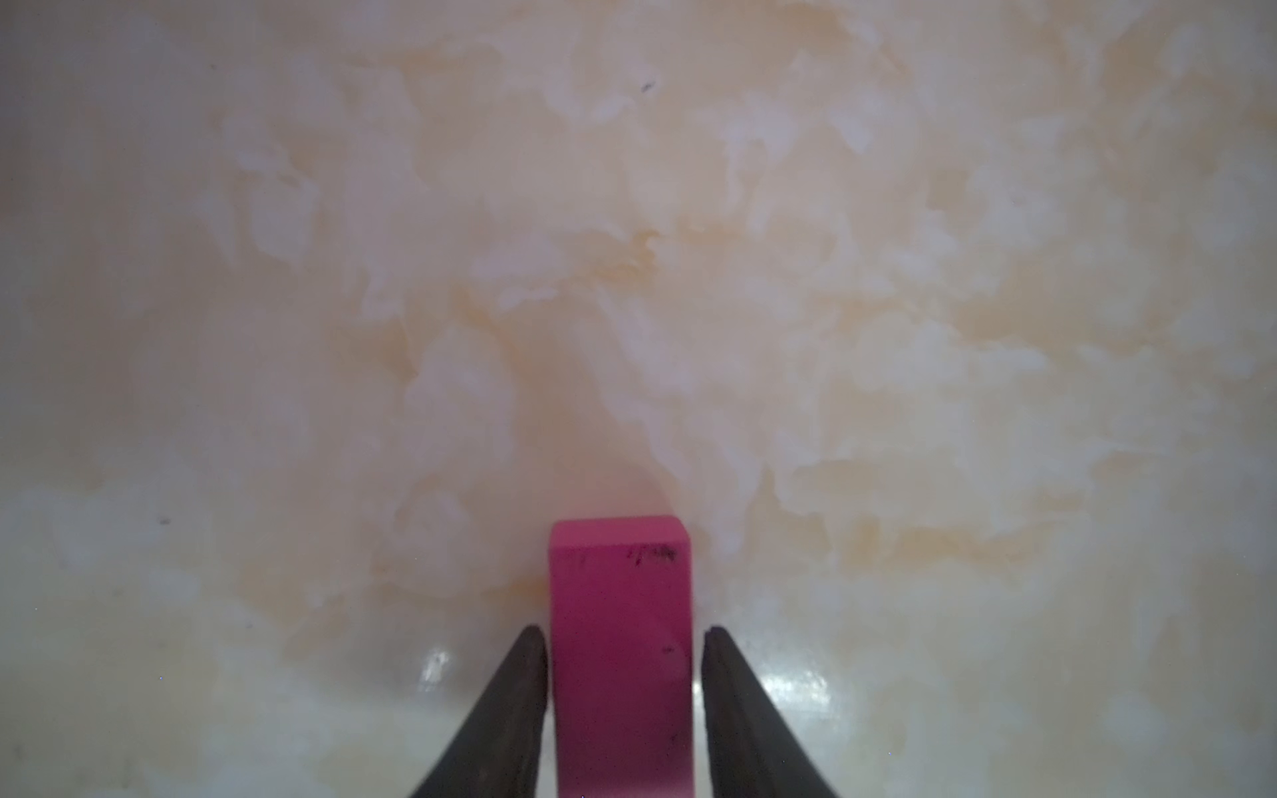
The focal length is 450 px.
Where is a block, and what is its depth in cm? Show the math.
Location: (618, 560)
Edge pixels: (551, 659), (692, 656)
Size in pixels = sqrt((692 - 551)^2 + (659 - 656)^2) = 141 px
Actual size: about 2.6 cm
Depth = focal length * actual size / size in pixels = 450 * 2.6 / 141 = 8.3 cm
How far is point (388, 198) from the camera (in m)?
0.09
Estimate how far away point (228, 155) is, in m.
0.09
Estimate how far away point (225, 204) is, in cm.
9.0
